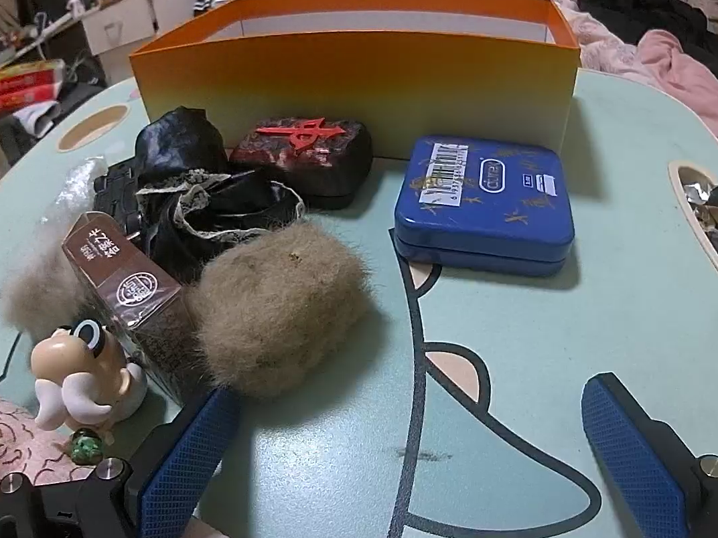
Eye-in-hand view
Can you estimate how far the brown carton at pixel (132, 289) is from the small figurine at pixel (89, 369)?
A: 2.6 centimetres
B: 3.9 centimetres
=> A
Can you estimate how far the open orange box at pixel (357, 81) is from the blue tin at pixel (487, 202)?
A: 3.8 centimetres
B: 7.7 centimetres
C: 15.5 centimetres
=> B
Can you estimate how far the fur ball at pixel (283, 309) is from the red emblem at pixel (304, 137)?
A: 19.5 centimetres
B: 9.2 centimetres
C: 13.4 centimetres
D: 6.3 centimetres
=> B
Do you know how wide the blue tin at pixel (487, 202) is?
A: 29.6 centimetres
B: 13.6 centimetres
C: 6.3 centimetres
=> C
